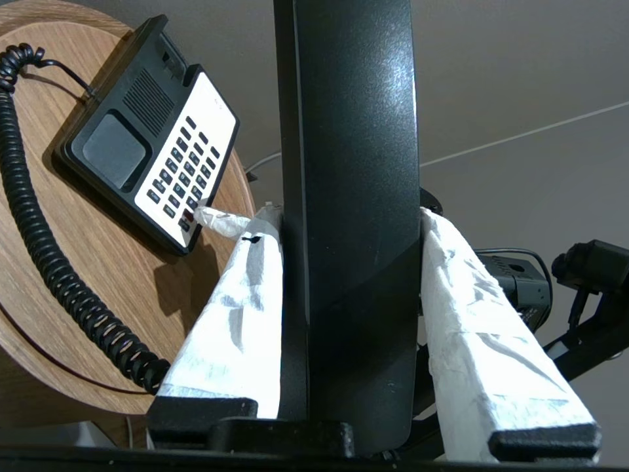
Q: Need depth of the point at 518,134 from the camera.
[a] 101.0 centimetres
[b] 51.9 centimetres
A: a
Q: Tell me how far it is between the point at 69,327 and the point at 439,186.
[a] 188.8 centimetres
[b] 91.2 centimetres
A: b
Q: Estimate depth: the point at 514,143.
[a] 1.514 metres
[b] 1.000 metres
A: b
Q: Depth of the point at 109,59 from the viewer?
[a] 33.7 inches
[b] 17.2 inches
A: b
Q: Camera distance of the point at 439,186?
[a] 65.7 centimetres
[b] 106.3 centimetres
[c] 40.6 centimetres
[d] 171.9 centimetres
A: b
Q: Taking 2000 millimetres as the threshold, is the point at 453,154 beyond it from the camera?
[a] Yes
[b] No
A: b
